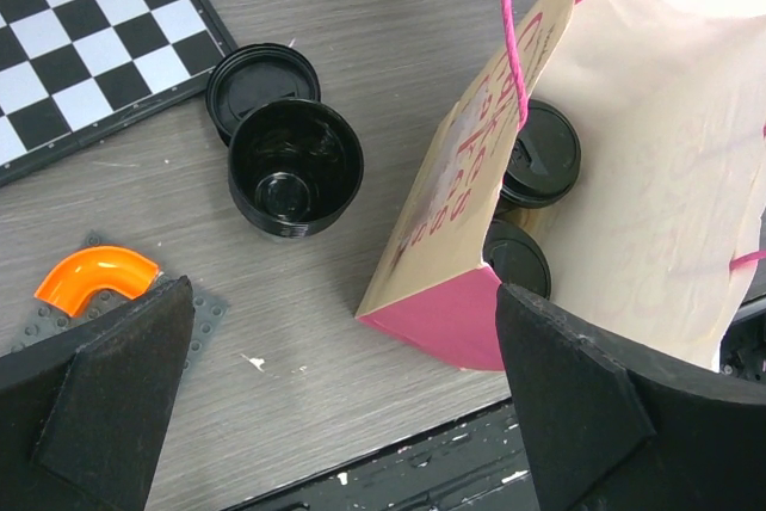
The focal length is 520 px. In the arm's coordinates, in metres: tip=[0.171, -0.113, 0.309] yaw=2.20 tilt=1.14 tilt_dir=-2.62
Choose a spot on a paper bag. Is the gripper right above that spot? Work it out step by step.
Paper bag: pixel (659, 61)
Where the gripper would land: (269, 340)
Error right in the image ~ 0.226 m
Error up in the image ~ 0.167 m
Image right, in the arm's axes = (cos(yaw), sin(yaw)) = (cos(2.20), sin(2.20)) = (-0.589, 0.808)
Image up, in the arm's axes = (-sin(yaw), cos(yaw)) = (-0.808, -0.589)
Move = error right * image right + error up * image up = 0.226 * (-0.589, 0.808) + 0.167 * (-0.808, -0.589) = (-0.268, 0.084) m
Goal = tip + move = (0.171, -0.113) + (-0.268, 0.084) = (-0.097, -0.029) m
Distance to move = sqrt((-0.268)**2 + 0.084**2) = 0.281 m
Lined up (within 0.02 m)? 0.281 >= 0.02, so no
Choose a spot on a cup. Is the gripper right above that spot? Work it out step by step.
Cup: pixel (294, 148)
Where the gripper would land: (269, 340)
Error right in the image ~ 0.008 m
Error up in the image ~ 0.143 m
Image right, in the arm's axes = (cos(yaw), sin(yaw)) = (cos(2.20), sin(2.20)) = (-0.589, 0.808)
Image up, in the arm's axes = (-sin(yaw), cos(yaw)) = (-0.808, -0.589)
Move = error right * image right + error up * image up = 0.008 * (-0.589, 0.808) + 0.143 * (-0.808, -0.589) = (-0.120, -0.078) m
Goal = tip + move = (0.171, -0.113) + (-0.120, -0.078) = (0.051, -0.191) m
Distance to move = sqrt((-0.120)**2 + (-0.078)**2) = 0.143 m
Lined up (within 0.02 m)? 0.143 >= 0.02, so no
